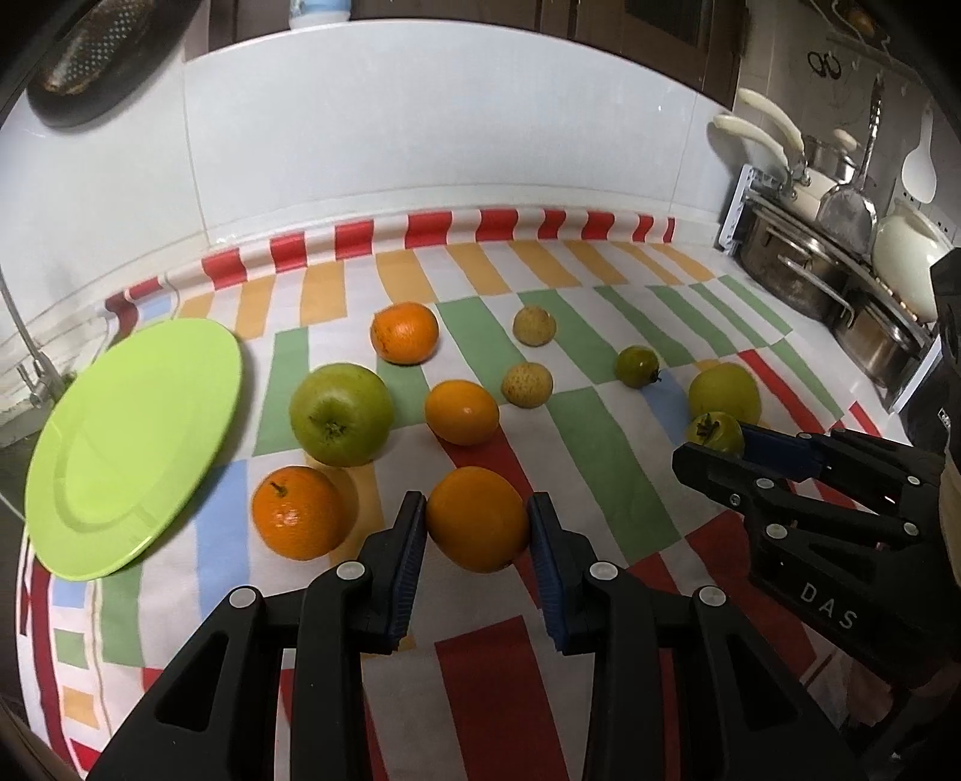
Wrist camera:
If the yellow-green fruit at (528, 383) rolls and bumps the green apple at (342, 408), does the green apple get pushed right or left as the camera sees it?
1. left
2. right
1
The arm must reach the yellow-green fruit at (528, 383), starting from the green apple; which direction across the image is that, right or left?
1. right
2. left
1
